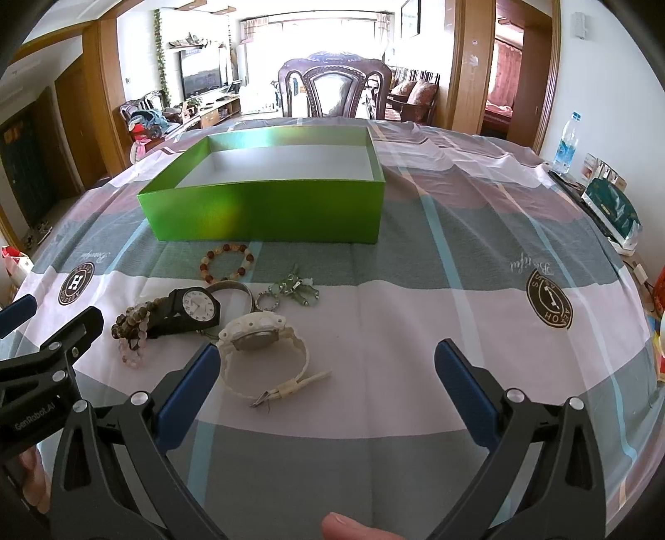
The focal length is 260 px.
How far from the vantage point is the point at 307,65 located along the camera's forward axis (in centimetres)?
77.1

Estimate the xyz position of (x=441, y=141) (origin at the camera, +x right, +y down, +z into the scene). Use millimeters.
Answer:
(291, -334, 556)

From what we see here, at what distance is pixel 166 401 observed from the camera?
61 mm

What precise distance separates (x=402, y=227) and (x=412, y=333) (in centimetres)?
14.1

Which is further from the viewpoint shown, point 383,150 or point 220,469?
point 383,150

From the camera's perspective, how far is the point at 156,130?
2103mm

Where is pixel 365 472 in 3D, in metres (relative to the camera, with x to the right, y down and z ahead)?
(0.023, 0.128, 0.123)

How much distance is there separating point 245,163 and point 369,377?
393 millimetres

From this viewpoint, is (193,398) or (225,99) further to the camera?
(225,99)

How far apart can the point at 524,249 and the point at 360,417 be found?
291 millimetres

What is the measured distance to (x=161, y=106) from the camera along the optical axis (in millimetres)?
2519

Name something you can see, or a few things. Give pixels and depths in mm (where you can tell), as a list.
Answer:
- open green box [266,208]: 240 mm
- black watch [193,310]: 171 mm
- amber bead bracelet [227,263]
- white watch [262,353]: 184 mm
- water bottle [567,143]
- green charm [297,289]: 227 mm

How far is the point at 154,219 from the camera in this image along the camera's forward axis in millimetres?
251

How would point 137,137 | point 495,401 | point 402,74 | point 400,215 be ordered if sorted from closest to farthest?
point 495,401
point 400,215
point 137,137
point 402,74

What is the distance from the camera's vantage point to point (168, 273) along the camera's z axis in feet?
0.795

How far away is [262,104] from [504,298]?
16.916 ft

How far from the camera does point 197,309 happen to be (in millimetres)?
173

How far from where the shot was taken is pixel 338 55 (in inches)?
29.30
